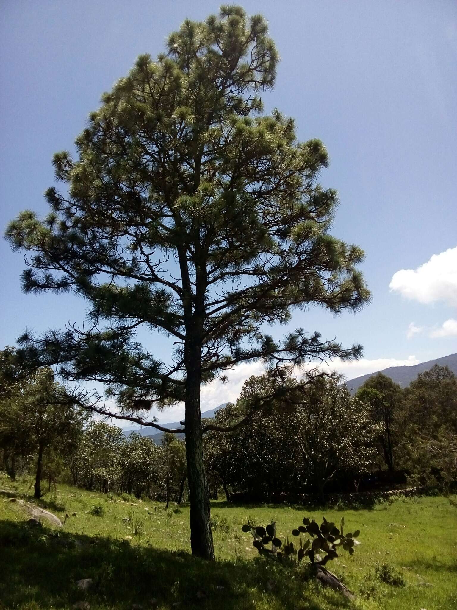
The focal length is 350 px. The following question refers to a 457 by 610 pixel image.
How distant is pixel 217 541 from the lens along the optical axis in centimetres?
1019

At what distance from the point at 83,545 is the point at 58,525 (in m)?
3.03

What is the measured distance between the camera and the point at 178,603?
4.32 metres

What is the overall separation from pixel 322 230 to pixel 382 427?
84.1ft

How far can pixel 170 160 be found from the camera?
7473mm

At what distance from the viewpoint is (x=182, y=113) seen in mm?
6797

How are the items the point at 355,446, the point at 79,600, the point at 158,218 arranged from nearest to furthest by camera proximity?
the point at 79,600 < the point at 158,218 < the point at 355,446

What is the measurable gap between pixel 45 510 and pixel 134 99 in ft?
39.0

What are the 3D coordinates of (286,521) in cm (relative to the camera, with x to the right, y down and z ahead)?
(286, 1067, 1711)

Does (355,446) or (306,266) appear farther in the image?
(355,446)

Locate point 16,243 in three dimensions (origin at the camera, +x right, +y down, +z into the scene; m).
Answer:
(-4.37, -1.28, 7.15)

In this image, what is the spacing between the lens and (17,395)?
11.2 meters

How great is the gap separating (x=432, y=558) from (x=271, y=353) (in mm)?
7732

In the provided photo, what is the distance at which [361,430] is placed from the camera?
86.1 ft

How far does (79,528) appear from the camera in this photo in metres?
9.00

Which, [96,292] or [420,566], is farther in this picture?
[420,566]

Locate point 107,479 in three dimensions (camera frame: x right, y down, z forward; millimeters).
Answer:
(-14477, 20836, 41344)

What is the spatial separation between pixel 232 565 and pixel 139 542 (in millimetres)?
3045

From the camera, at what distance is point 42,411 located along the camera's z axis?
12.9 m

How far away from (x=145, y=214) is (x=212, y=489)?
1985 inches

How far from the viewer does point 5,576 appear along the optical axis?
4.31 meters

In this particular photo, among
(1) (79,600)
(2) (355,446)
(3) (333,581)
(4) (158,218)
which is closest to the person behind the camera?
(1) (79,600)
